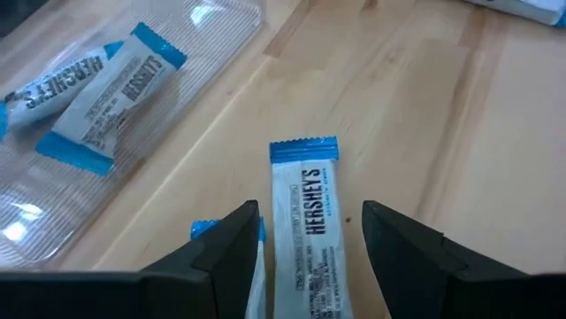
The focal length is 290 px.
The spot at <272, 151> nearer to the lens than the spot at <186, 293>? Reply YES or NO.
NO.
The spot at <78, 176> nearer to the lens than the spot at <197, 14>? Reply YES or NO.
YES.
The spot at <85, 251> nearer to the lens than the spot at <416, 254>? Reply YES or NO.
NO.
